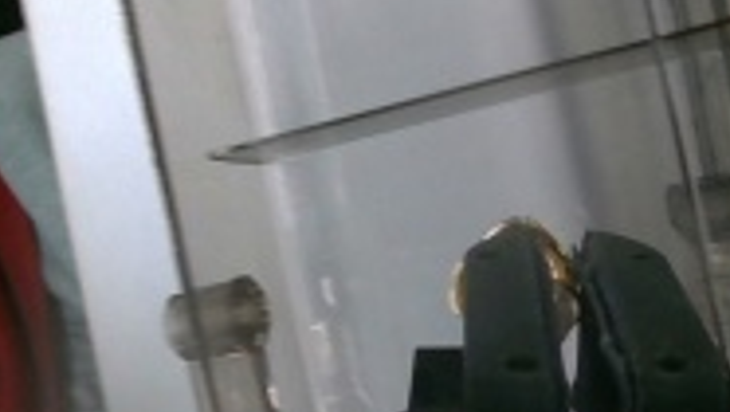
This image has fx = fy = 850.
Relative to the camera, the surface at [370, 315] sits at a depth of 8.2 in.
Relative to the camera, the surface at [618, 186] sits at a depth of 7.4 in.
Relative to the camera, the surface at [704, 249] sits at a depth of 7.1 in.
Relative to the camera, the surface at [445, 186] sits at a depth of 8.0 in.
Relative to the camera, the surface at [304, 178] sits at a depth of 8.4 in.
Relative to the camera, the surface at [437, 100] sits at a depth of 8.0 in.
